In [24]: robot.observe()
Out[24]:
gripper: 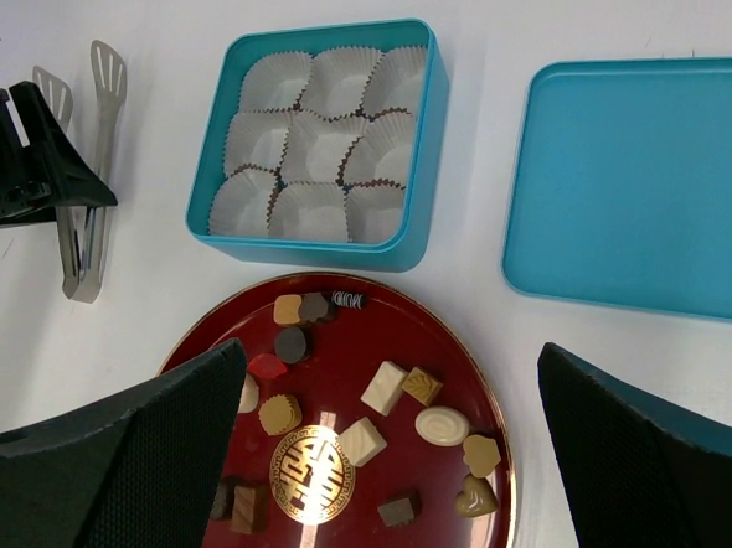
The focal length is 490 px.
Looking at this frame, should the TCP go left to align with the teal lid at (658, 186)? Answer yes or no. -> No
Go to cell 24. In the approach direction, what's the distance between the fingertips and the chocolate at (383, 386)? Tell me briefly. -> 91mm from the fingertips.
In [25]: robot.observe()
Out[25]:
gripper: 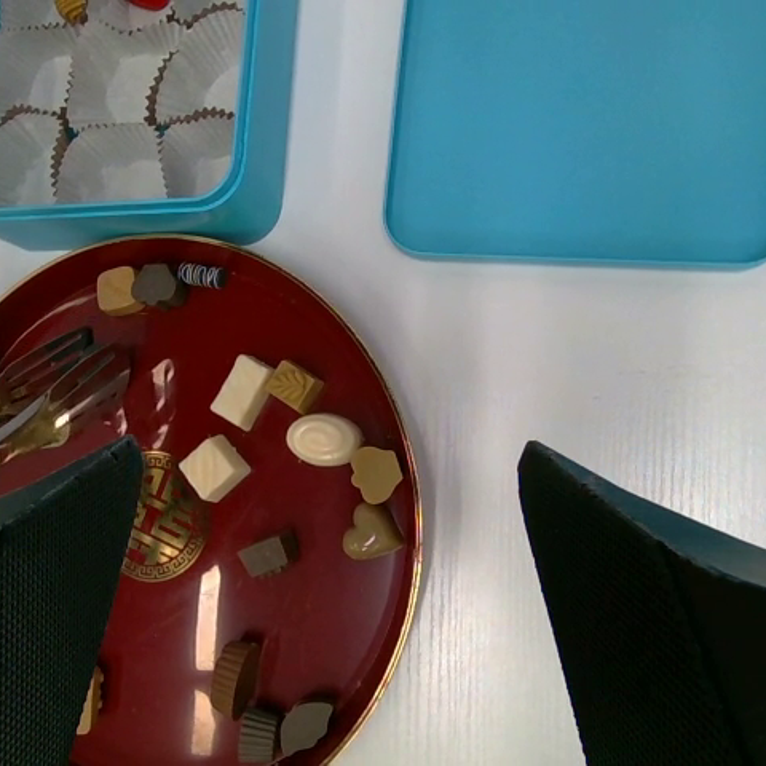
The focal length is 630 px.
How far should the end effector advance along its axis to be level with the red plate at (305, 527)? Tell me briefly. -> 65mm in the pointing direction.
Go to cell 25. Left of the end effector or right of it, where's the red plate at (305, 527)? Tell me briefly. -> Left!
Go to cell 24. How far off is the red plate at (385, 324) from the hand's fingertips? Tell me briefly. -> About 220mm.
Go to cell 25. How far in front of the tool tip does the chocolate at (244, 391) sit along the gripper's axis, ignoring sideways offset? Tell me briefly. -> Estimated 120mm.
